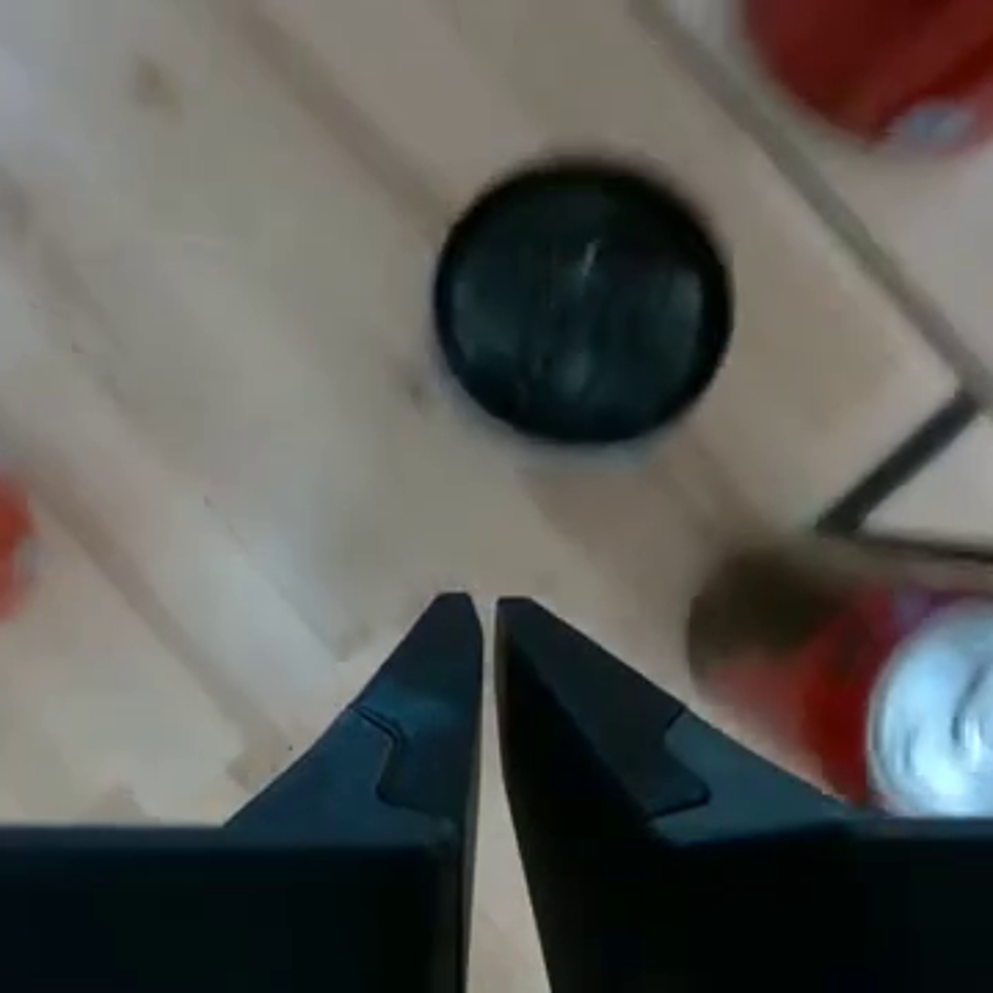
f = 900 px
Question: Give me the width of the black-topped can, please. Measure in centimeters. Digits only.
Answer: 5.4

